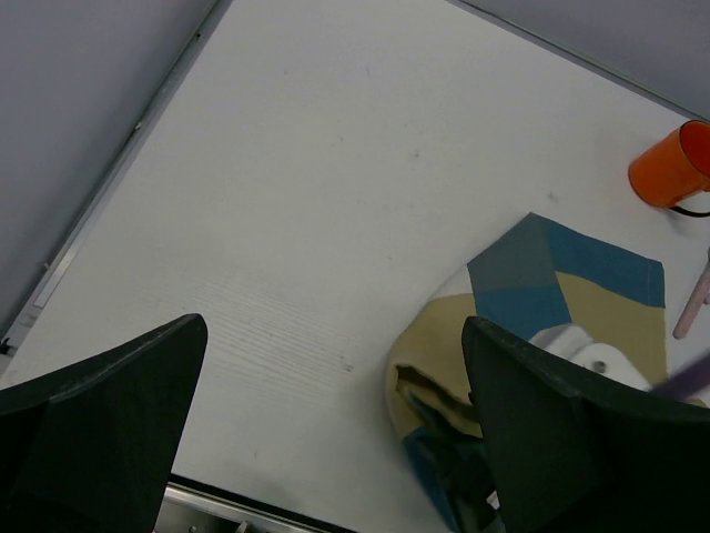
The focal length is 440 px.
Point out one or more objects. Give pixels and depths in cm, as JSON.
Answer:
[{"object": "placemat", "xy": [566, 279], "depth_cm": 52.0}]

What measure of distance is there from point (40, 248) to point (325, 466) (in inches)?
13.41

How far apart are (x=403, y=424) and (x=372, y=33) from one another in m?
0.494

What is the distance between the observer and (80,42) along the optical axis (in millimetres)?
364

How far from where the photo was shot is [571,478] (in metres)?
0.077

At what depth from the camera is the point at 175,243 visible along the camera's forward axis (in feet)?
1.418

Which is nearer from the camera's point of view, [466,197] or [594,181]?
[466,197]

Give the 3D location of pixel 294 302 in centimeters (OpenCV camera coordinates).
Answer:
(-5.7, 2.9, 43.9)

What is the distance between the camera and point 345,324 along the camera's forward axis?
0.444 metres

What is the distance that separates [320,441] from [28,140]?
35.8cm

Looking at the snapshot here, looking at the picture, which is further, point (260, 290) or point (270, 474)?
point (260, 290)

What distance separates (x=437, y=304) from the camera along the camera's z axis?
18.62 inches

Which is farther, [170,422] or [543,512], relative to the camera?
[170,422]

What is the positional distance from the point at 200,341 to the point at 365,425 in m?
0.307

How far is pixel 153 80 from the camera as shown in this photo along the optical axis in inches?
19.23

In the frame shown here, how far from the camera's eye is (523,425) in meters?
0.098

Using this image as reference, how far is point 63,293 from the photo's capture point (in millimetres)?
396

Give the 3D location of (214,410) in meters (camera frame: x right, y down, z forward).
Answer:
(-0.124, 0.124, 0.393)
